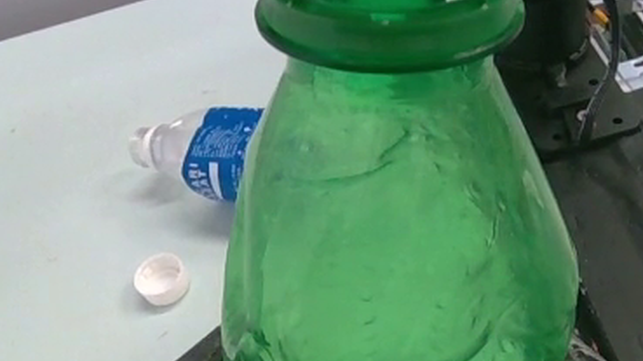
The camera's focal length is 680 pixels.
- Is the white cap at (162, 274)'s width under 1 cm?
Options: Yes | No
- No
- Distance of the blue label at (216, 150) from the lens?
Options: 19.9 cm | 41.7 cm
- 41.7 cm
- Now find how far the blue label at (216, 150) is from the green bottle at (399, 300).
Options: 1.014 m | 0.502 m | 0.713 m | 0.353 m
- 0.353 m
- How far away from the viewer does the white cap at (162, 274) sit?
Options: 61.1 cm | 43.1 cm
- 43.1 cm
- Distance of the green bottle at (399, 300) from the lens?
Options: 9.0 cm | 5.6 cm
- 9.0 cm
